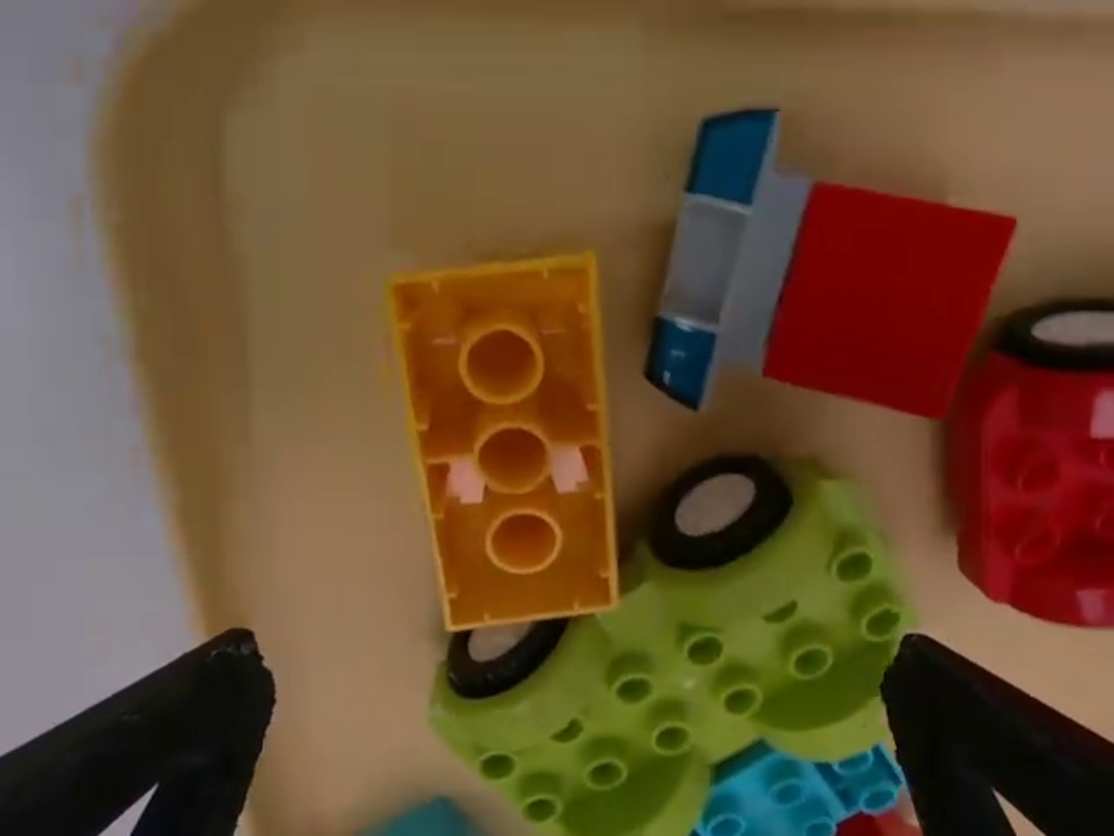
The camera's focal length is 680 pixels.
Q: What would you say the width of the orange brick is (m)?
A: 0.033
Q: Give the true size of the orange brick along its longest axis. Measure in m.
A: 0.065
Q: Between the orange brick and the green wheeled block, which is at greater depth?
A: green wheeled block
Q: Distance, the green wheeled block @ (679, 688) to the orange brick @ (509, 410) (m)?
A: 0.070
